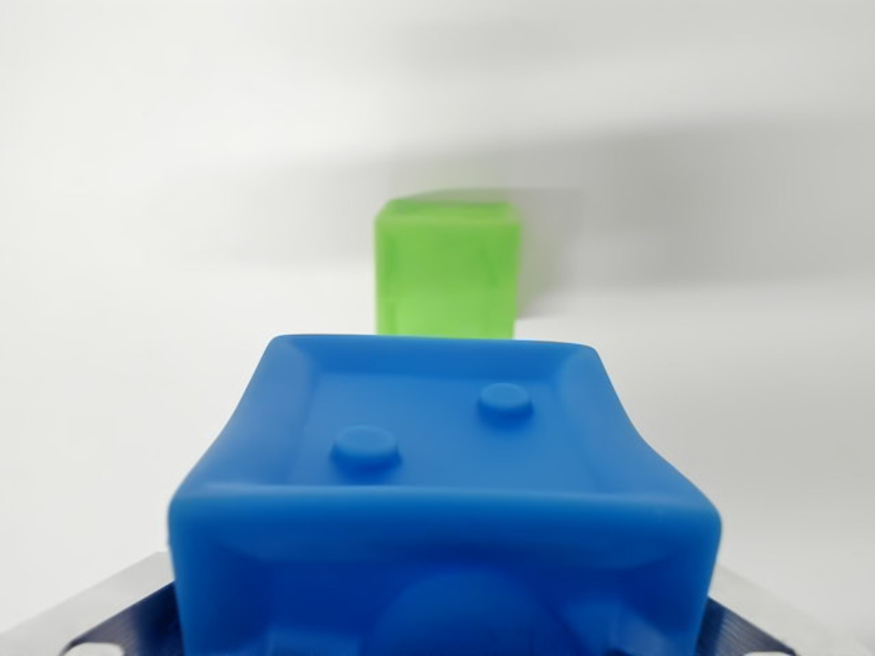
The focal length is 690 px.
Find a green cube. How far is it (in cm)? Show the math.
Pixel: (447, 253)
Edges: (377, 265), (518, 271)
Span in pixels = sqrt((518 - 377)^2 + (271 - 265)^2) = 141 px
Real span: about 5.3 cm
Distance = focal length * real span / span in pixels = 690 * 5.3 / 141 = 25.9 cm
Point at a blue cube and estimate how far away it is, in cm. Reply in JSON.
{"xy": [542, 540], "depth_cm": 7.2}
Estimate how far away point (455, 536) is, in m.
0.072
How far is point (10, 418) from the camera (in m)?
0.338
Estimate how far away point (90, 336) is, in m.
0.325
